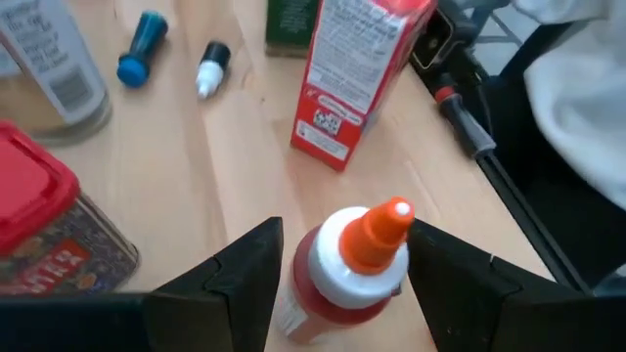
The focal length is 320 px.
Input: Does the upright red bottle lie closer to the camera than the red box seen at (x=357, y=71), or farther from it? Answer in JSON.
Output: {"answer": "closer"}
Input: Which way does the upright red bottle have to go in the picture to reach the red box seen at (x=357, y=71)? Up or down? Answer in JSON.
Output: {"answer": "up"}
